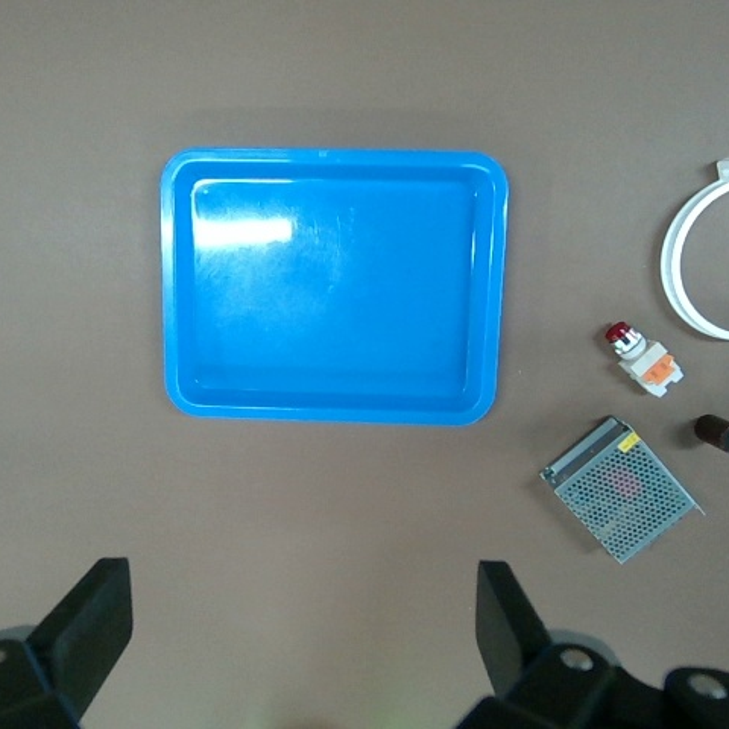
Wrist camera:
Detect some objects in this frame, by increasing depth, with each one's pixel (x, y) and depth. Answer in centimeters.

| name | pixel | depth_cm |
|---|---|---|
| metal power supply | [611, 480] | 58.9 |
| blue plastic tray | [357, 286] | 60.1 |

